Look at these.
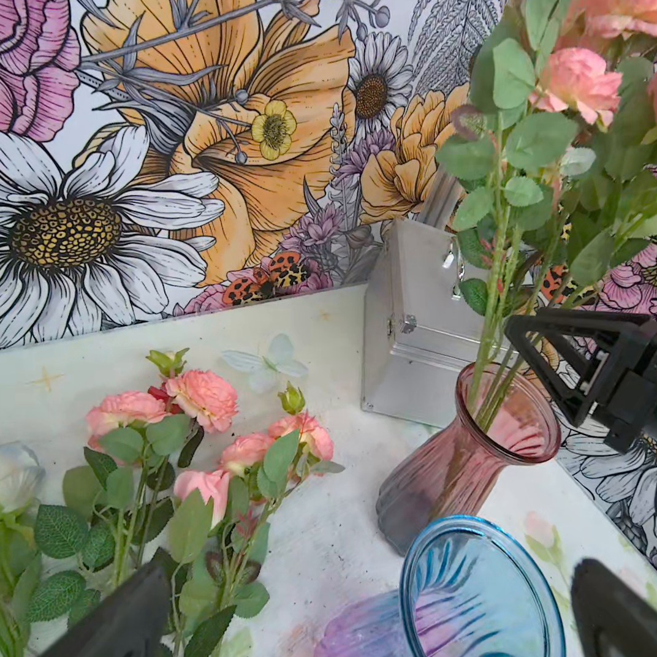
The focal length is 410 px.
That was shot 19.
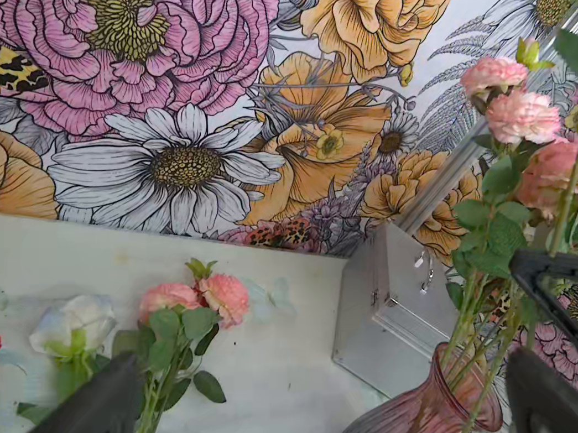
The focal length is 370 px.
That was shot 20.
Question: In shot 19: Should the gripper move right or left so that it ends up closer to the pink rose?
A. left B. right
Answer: A

